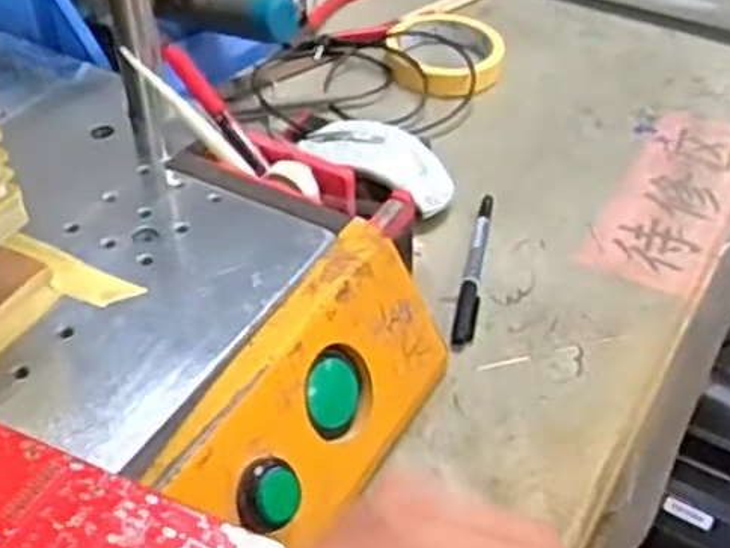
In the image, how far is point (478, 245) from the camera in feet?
2.01

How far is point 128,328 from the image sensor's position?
450 millimetres

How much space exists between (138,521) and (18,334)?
0.13m

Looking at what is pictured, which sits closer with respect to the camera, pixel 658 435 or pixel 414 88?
pixel 658 435

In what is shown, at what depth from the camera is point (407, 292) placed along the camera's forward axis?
51.3cm

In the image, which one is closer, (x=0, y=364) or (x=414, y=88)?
(x=0, y=364)

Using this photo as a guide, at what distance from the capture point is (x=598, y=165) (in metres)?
0.69

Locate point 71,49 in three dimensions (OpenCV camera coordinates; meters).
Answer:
(-0.202, -0.155, 0.654)

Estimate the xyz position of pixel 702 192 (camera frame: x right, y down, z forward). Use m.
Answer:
(0.233, -0.056, 0.663)

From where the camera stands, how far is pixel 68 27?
2.127 feet

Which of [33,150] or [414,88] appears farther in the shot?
[414,88]

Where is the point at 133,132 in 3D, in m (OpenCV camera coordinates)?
(-0.140, -0.085, 0.572)

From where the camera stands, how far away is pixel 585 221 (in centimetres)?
63.9

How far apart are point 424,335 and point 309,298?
8.4cm

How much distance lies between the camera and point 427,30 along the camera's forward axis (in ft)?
2.62

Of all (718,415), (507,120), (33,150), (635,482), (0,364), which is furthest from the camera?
(507,120)

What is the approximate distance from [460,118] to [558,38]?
0.14m

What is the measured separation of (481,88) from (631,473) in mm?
365

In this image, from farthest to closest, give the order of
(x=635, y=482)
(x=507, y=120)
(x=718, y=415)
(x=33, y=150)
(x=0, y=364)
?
(x=507, y=120) > (x=718, y=415) > (x=33, y=150) > (x=635, y=482) > (x=0, y=364)

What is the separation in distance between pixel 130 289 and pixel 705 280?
349mm

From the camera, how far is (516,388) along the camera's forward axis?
0.53m

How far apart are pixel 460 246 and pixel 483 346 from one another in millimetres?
81

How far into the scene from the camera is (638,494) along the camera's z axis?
0.49 m
